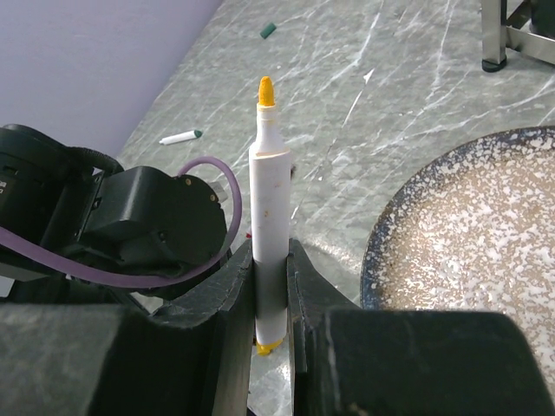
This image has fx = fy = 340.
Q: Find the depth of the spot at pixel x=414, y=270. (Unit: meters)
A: Approximately 0.305 meters.
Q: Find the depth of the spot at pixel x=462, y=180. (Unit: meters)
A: About 0.318 meters from the camera.
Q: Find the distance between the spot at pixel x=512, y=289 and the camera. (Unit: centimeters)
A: 26.2 centimeters or so.
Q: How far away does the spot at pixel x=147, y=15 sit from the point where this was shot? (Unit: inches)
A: Approximately 29.0 inches.
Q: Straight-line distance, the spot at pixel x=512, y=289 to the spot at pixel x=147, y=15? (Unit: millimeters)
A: Roughly 827 millimeters.
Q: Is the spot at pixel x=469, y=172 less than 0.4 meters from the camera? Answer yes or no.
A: Yes
